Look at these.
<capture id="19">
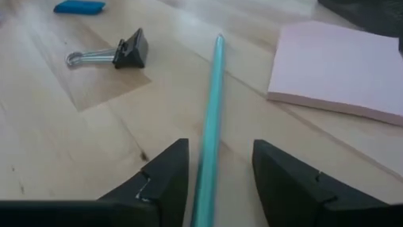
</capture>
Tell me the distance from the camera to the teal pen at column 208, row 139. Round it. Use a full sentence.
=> The distance between the camera and the teal pen at column 208, row 139 comes out to 0.12 m.
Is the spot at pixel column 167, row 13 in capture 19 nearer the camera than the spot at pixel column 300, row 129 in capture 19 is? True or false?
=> false
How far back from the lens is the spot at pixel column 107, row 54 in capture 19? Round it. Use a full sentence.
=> The photo places the spot at pixel column 107, row 54 in capture 19 at a depth of 0.19 m.
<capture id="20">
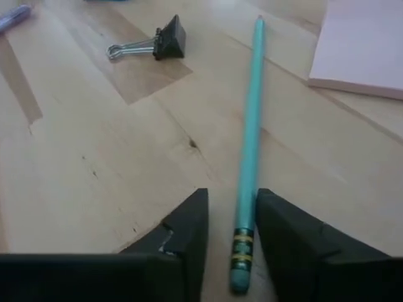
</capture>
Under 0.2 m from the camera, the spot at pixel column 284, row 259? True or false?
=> true
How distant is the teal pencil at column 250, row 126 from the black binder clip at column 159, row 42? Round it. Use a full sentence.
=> Measured point to point, the black binder clip at column 159, row 42 and the teal pencil at column 250, row 126 are 0.07 m apart.
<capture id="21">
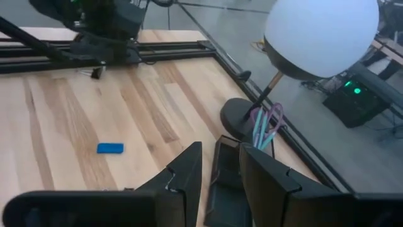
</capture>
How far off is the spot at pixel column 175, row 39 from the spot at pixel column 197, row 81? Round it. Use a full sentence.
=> Measured in 3D, the distance from the spot at pixel column 197, row 81 to the spot at pixel column 175, row 39 is 0.23 m.
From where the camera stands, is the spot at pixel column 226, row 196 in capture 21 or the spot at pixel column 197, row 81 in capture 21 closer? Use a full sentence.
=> Looking at the spot at pixel column 226, row 196 in capture 21 and the spot at pixel column 197, row 81 in capture 21, the camera sits closer to the spot at pixel column 226, row 196 in capture 21.
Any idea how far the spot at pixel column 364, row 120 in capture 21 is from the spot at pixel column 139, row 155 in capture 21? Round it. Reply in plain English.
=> Straight-line distance, the spot at pixel column 364, row 120 in capture 21 to the spot at pixel column 139, row 155 in capture 21: 3.04 m.
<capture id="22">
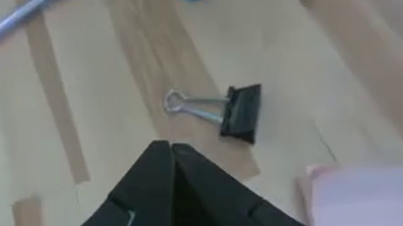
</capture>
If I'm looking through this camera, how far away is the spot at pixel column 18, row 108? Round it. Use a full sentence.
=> The spot at pixel column 18, row 108 lies at roughly 0.26 m from the camera.
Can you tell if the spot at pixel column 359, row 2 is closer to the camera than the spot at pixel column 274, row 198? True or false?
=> false
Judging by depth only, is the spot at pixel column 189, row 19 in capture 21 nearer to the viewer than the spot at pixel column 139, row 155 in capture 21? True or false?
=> false
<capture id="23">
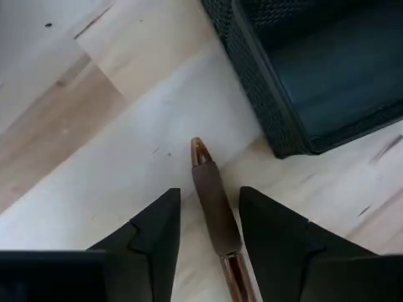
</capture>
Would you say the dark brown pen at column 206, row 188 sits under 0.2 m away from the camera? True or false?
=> true
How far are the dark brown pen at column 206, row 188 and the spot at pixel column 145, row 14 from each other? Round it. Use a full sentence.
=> The real-world distance between the dark brown pen at column 206, row 188 and the spot at pixel column 145, row 14 is approximately 0.07 m.
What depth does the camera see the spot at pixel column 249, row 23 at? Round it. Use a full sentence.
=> The distance between the lens and the spot at pixel column 249, row 23 is 0.07 m.
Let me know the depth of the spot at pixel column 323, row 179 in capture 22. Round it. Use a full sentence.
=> From where the picture was taken, the spot at pixel column 323, row 179 in capture 22 is about 0.25 m away.
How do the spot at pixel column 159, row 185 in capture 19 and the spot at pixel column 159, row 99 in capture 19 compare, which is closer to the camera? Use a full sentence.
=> Of the spot at pixel column 159, row 99 in capture 19 and the spot at pixel column 159, row 185 in capture 19, the one nearer the lens is the spot at pixel column 159, row 185 in capture 19.
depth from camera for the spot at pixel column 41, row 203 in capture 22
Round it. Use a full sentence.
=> The photo places the spot at pixel column 41, row 203 in capture 22 at a depth of 0.23 m.
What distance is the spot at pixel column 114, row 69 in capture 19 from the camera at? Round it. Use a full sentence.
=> The camera sees the spot at pixel column 114, row 69 in capture 19 at a depth of 0.18 m.
